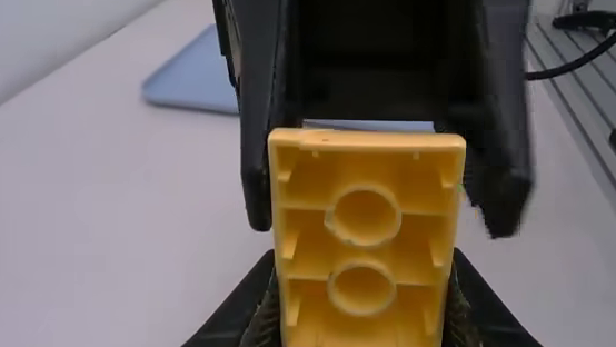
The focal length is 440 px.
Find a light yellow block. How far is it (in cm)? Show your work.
Pixel: (367, 201)
Endpoints: (275, 242), (451, 248)
Span in pixels = √((451 - 275)² + (248 - 242)²) = 176 px
Physical span ≈ 3.2 cm
Distance from the camera = focal length × physical span / span in pixels = 440 × 3.2 / 176 = 8.0 cm
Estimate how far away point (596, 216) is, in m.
0.410
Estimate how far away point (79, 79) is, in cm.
55.7
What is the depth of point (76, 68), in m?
0.583
